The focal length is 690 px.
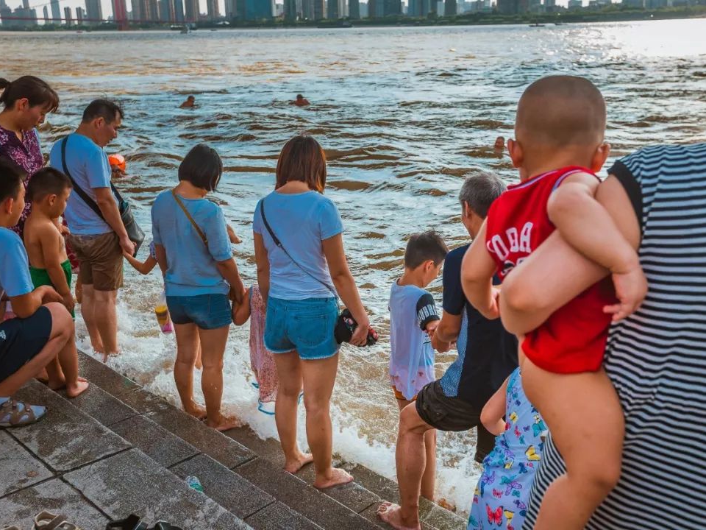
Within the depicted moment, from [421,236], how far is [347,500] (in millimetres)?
1514

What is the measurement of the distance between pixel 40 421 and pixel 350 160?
12957mm

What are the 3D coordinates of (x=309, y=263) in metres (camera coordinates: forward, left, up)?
(3.68, 0.23, 0.01)

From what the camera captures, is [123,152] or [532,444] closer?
[532,444]

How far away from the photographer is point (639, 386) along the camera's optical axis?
148cm

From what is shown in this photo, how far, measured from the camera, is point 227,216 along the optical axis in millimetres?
11443

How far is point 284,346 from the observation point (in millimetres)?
3874

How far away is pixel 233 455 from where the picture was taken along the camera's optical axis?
3969 mm

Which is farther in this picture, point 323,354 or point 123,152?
point 123,152

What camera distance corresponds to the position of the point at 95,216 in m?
5.33

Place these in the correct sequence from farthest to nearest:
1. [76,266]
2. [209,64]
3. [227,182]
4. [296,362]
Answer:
[209,64], [227,182], [76,266], [296,362]

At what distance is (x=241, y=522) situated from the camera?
2810 millimetres

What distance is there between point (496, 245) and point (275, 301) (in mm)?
2257

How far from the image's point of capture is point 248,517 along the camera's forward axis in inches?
120

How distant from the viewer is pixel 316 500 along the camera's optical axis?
11.6 ft

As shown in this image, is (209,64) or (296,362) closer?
(296,362)

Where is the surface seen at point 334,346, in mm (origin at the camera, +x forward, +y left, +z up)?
(3796, 104, -449)

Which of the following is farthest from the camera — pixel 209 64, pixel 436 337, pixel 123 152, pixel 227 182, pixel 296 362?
pixel 209 64

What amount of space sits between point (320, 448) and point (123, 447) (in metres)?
1.09

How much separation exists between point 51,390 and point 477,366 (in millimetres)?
2698

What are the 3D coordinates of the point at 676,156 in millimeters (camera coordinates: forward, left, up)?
(1435, -680, 228)

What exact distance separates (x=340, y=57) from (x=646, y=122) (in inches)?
1760

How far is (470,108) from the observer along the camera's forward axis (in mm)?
24239
